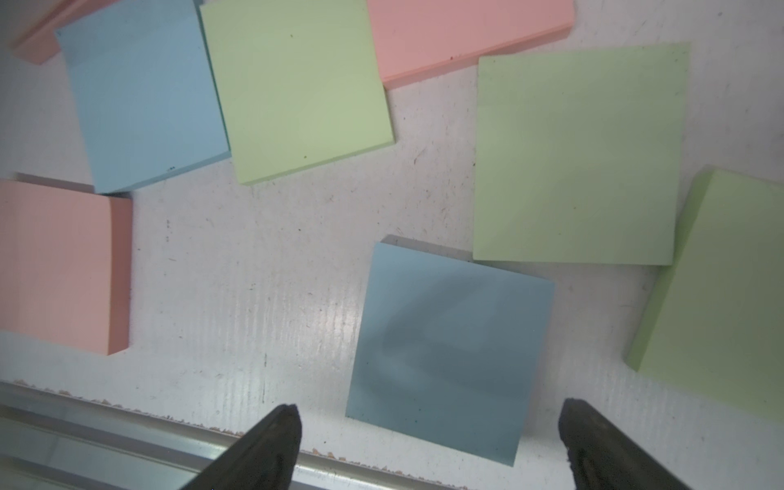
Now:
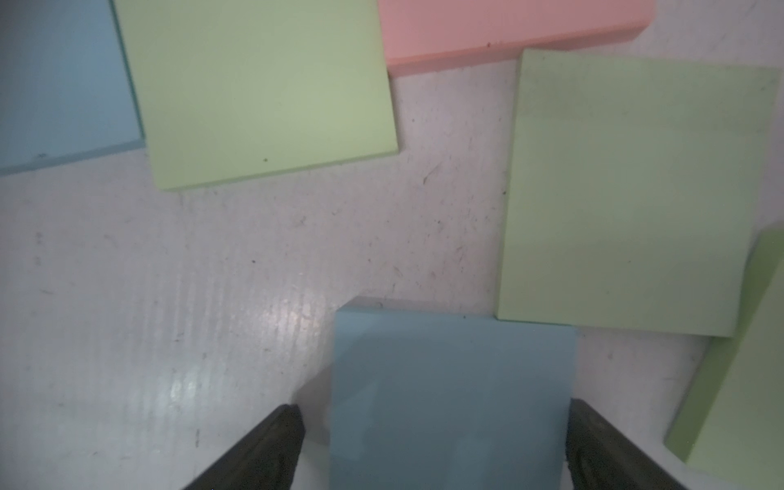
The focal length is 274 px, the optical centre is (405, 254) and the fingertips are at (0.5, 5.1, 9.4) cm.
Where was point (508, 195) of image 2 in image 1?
[476, 165]
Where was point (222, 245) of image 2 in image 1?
[279, 219]
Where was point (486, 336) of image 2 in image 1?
[473, 276]
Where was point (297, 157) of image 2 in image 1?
[326, 153]
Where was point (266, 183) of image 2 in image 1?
[306, 174]
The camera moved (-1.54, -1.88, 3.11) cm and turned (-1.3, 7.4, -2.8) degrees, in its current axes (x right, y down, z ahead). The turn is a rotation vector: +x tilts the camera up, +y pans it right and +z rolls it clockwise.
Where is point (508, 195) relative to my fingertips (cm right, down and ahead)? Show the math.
Same point in image 1: (476, 165)
Lens distortion: small
With the camera's turn undone = (476, 165) rotated by (1.3, -7.4, 2.8) degrees = (444, 163)
Disparity in x = 444 - 508 = -64 px
Pixels from centre = 444 - 405 = 39 px
Depth = (focal length * move right - pixels from centre * move ahead) / disparity = (274 * (-1.54) - 39 * 3.11) / (-64) = (-421.96 - 121.29) / (-64) = -543.25 / (-64) = 8.5 cm
Right of the camera = (x - centre x) * depth / focal length = (508 - 405) * 8.5 / 274 = 3.2 cm
Down from the camera = (y - centre y) * depth / focal length = (195 - 254) * 8.5 / 274 = -1.8 cm
From the fingertips = (right, down, depth) - fingertips = (3.2, -1.8, 8.5) - (0.5, 5.1, 9.4) = (2.7, -6.9, -0.9) cm
Between the fingers? no
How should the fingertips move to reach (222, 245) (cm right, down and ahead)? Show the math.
Same point in image 1: (279, 219)
Lens distortion: small, but non-square pixels can throw off triangulation
Depth: about 9.1 cm
Right of the camera = (x - centre x) * depth / focal length = (222 - 405) * 9.1 / 274 = -6.1 cm
Down from the camera = (y - centre y) * depth / focal length = (245 - 254) * 9.1 / 274 = -0.3 cm
From the fingertips = (right, down, depth) - fingertips = (-6.1, -0.3, 9.1) - (0.5, 5.1, 9.4) = (-6.6, -5.4, -0.3) cm
Between the fingers? no
